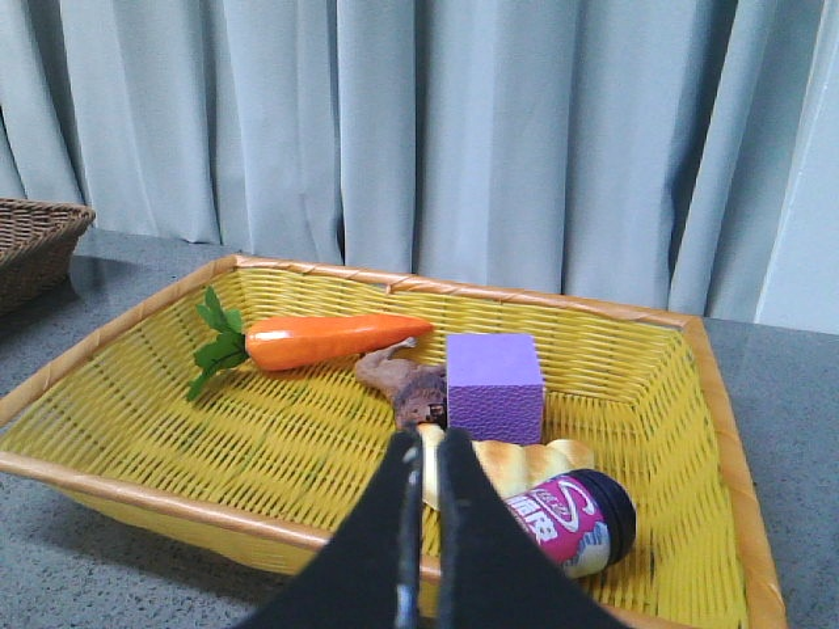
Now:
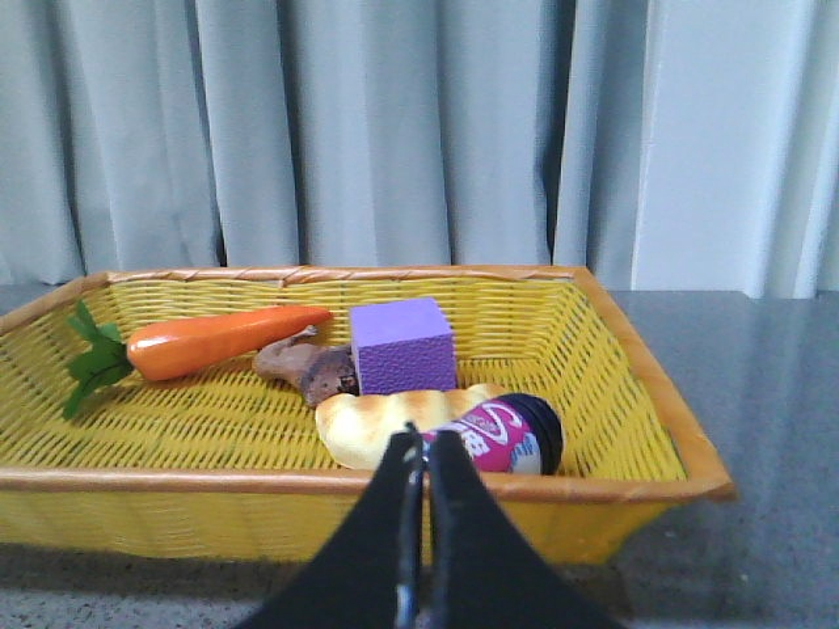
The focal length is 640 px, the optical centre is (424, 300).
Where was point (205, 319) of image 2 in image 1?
[316, 319]
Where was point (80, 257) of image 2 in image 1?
[216, 221]
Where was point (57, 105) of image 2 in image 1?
[206, 79]
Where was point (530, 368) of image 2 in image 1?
[623, 415]
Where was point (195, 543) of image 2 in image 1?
[281, 566]
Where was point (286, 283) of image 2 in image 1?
[393, 290]
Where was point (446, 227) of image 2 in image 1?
[561, 234]
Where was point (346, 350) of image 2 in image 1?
[441, 372]
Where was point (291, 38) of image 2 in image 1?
[428, 30]
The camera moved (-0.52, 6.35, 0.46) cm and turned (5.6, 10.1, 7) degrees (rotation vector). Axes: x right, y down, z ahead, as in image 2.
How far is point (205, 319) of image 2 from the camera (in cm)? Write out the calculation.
Same point in image 1: (316, 319)
Lens distortion: small
Corrected for the turn = (316, 319) rotated by (-5.6, -10.1, -7) degrees = (201, 405)
Parallax in y = 405 − 319 = 86 px
Pixels from centre = 405 − 300 = 105 px
Depth = (focal length × move down − pixels from centre × move ahead) / parallax = (640 × 6.35 − 105 × 0.46) / 86 = (4064 − 48.3) / 86 = 4015.7 / 86 = 46.7 cm
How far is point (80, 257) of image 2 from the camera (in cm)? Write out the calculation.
Same point in image 1: (216, 221)
Lens distortion: small
Corrected for the turn = (216, 221) rotated by (-5.6, -10.1, -7) degrees = (79, 315)
Parallax in y = 315 − 257 = 58 px
Pixels from centre = 315 − 300 = 15 px
Depth = (focal length × move down − pixels from centre × move ahead) / parallax = (640 × 6.35 − 15 × 0.46) / 58 = (4064 − 6.9) / 58 = 4057.1 / 58 = 70.0 cm
